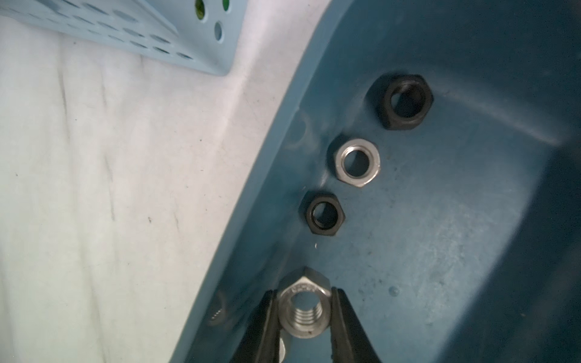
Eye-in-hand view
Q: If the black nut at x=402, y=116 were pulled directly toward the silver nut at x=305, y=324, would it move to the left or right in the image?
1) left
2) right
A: 1) left
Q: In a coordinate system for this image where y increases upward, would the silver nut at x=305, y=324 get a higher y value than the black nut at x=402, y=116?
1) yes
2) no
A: 2) no
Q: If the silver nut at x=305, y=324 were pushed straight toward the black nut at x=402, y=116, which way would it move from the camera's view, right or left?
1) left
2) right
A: 2) right
